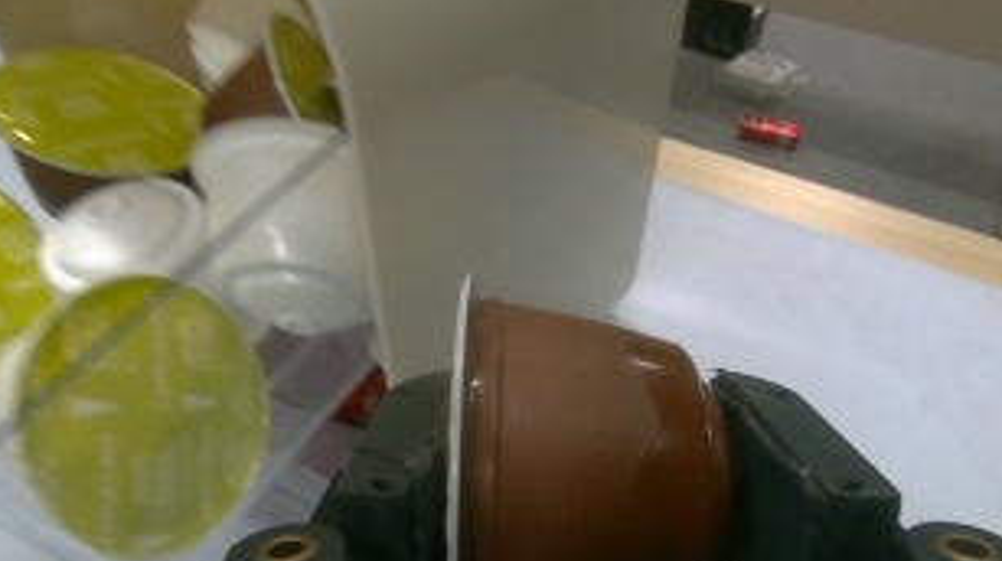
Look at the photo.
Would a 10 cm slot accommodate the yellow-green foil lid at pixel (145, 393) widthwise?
Yes.
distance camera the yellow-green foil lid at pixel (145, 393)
5.1 in.
